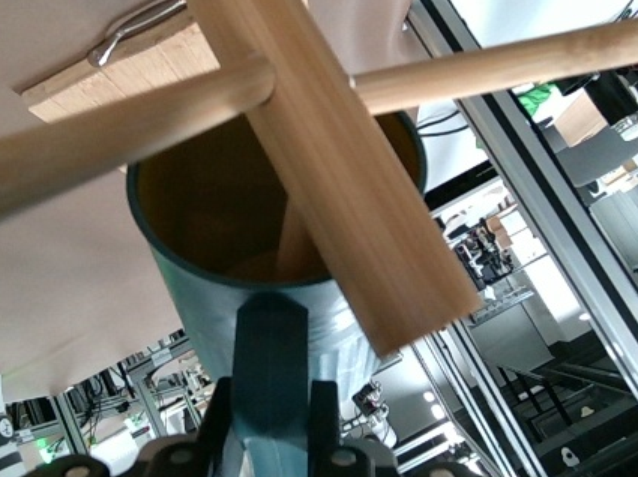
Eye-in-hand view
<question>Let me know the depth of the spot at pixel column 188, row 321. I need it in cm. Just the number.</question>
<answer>16.5</answer>
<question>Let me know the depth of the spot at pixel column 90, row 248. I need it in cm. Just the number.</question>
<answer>81.6</answer>
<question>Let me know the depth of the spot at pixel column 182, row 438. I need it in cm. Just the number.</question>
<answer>12.7</answer>
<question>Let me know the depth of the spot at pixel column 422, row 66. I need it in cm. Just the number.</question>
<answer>12.8</answer>
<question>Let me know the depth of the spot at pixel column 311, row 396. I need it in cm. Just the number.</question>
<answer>14.8</answer>
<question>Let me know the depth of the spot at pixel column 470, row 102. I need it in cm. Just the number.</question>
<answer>57.5</answer>
